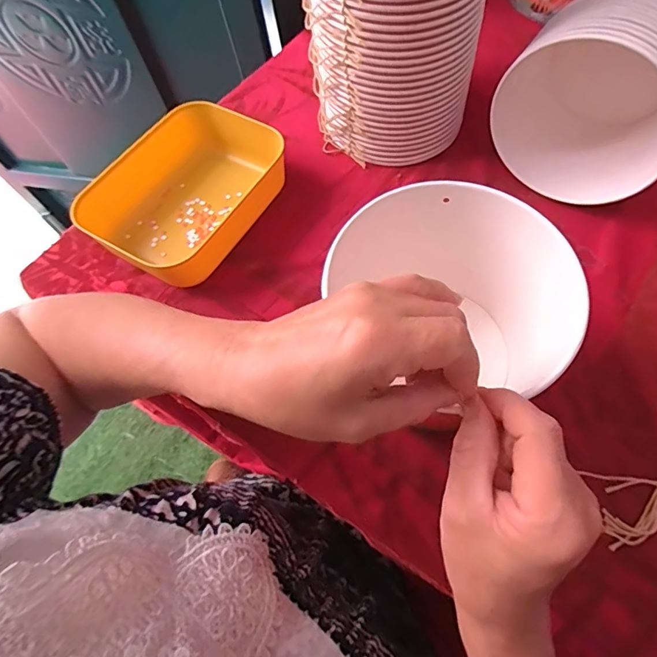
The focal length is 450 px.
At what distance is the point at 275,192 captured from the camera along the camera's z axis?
47.0 centimetres

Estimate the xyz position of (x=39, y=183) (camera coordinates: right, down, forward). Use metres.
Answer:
(-0.707, -0.362, 1.157)

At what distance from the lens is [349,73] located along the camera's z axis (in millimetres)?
413

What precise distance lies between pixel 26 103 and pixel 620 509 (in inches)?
50.60

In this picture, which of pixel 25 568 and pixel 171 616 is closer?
pixel 25 568

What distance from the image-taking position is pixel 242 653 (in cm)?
23.7

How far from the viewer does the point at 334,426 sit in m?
0.209

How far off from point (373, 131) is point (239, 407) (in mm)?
357

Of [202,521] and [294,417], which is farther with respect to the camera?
[202,521]

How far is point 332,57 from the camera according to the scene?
410mm

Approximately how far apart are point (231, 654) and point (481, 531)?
0.431ft

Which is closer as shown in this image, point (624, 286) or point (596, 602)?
point (596, 602)

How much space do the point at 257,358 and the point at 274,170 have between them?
0.936ft

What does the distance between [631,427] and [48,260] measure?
22.58 inches

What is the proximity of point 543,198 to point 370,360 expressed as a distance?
0.380 m

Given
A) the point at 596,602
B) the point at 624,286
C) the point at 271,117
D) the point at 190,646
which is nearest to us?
the point at 190,646

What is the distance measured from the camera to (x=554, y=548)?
0.193m

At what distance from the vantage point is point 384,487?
0.362m

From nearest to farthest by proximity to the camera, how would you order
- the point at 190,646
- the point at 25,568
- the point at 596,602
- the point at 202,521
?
1. the point at 25,568
2. the point at 190,646
3. the point at 202,521
4. the point at 596,602

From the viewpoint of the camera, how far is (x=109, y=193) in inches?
18.45

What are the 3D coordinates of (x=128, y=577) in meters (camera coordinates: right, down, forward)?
(-0.090, 0.112, 0.227)

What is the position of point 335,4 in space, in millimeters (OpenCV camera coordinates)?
(6, -275, 362)

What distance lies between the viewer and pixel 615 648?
304mm
